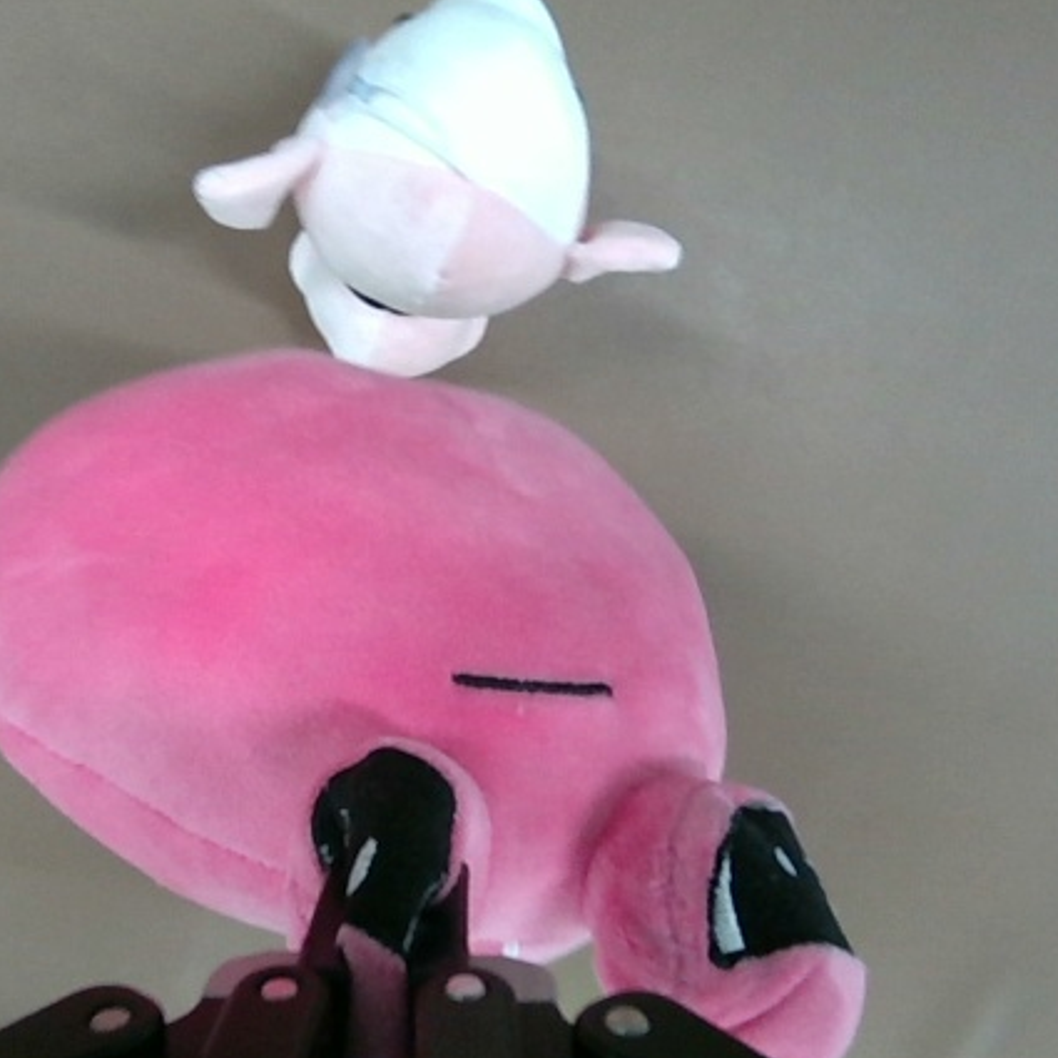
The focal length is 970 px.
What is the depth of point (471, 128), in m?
0.298
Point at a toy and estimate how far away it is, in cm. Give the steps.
Position in the image: (434, 173)
Endpoints: (347, 57), (489, 314)
Apparent span = sqrt((489 - 347)^2 + (314 - 57)^2) = 294 px
Actual span: about 9.3 cm
Distance from the camera = focal length * actual span / apparent span = 970 * 9.3 / 294 = 30.7 cm
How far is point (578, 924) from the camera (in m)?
0.171
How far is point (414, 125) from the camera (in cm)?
29.5
